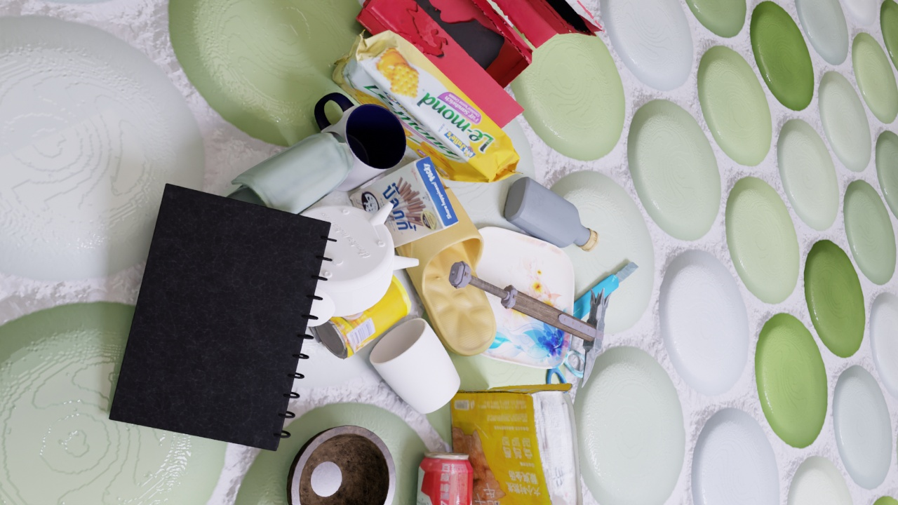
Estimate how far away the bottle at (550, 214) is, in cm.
96.9
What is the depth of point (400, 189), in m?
0.744
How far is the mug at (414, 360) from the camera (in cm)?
78.8
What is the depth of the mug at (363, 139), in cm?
76.6
